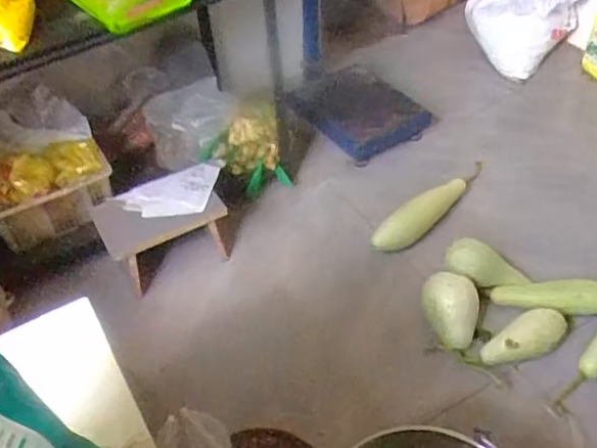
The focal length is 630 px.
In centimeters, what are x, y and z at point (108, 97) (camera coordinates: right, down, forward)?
(-58.6, -39.1, 191.7)

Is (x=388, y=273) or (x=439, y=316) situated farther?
(x=388, y=273)

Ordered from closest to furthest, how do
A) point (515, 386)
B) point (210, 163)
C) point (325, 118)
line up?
point (515, 386), point (210, 163), point (325, 118)

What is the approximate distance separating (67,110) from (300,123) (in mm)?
739

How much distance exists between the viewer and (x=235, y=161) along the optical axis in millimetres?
1957

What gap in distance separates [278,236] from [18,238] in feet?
2.459

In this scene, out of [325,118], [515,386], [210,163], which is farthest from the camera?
[325,118]

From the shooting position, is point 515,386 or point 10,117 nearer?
point 515,386

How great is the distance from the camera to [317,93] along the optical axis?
2.104 m

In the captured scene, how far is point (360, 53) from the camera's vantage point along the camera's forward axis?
2.369m

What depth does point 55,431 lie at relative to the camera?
54.2 centimetres

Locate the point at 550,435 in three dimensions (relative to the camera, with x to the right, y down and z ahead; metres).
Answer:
(0.561, 0.471, 1.444)

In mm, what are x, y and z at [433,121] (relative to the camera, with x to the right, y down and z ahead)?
(525, -400, 2490)

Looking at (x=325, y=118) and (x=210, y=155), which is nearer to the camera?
(x=210, y=155)

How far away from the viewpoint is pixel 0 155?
1.752 m

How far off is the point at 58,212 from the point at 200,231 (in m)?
0.430

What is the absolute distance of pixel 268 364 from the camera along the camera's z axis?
64.27 inches

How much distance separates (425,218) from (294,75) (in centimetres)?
64.3

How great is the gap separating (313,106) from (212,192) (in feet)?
1.835

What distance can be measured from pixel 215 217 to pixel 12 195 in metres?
0.571

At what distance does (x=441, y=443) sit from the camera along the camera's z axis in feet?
3.628

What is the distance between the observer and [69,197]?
1756 mm

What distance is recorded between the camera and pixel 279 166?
6.643ft
